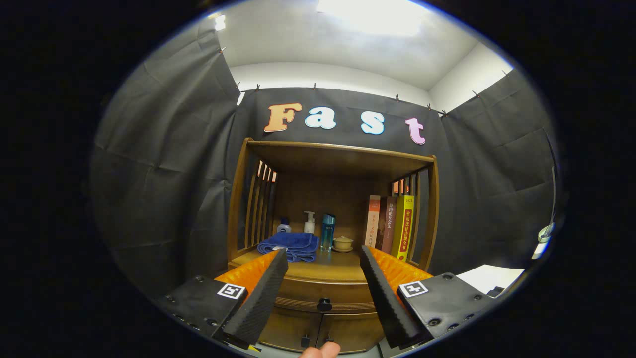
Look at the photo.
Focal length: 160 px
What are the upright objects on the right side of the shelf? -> Books
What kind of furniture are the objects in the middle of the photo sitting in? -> A wooden cabinet with an open shelf
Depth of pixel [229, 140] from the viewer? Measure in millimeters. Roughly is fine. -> Depth: 1147 mm.
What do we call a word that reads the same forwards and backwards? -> A word that reads the same forwards and backwards is called a palindrome.
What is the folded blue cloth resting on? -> The blue cloth is resting on the shelf of the wooden cabinet.
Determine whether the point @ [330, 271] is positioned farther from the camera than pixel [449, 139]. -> no
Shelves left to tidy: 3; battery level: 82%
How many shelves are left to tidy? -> 3 shelves
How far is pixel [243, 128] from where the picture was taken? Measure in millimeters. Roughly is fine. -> I'd estimate 1184 mm.
